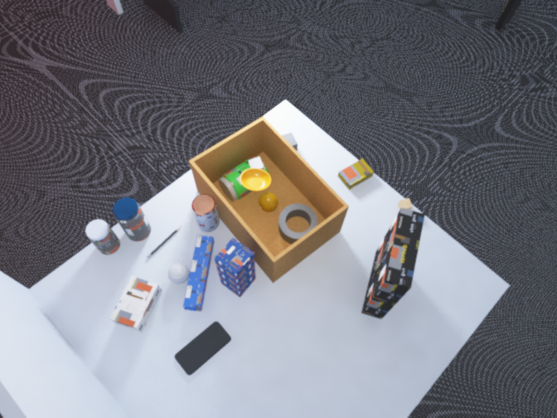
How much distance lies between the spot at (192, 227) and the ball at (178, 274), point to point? Around 17 centimetres
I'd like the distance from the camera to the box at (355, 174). Around 144 centimetres
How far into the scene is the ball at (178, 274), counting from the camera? Around 125 centimetres
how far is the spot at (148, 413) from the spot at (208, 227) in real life Around 50 centimetres
